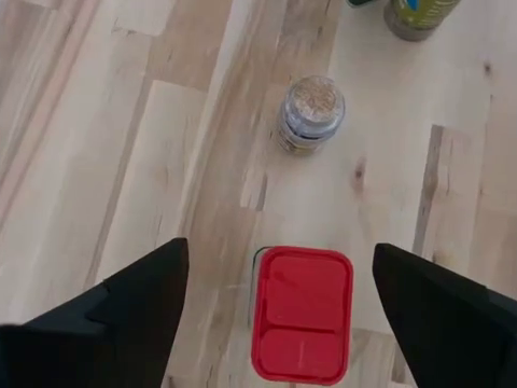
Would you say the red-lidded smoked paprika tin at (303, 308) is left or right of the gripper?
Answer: Right
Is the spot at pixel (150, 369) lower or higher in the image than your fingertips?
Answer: Lower
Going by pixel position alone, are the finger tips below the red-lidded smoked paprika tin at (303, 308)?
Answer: No
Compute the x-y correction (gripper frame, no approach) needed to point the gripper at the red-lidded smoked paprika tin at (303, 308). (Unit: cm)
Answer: Right: 2 cm; down: 6 cm
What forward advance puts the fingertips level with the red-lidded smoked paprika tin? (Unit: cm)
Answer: 5 cm
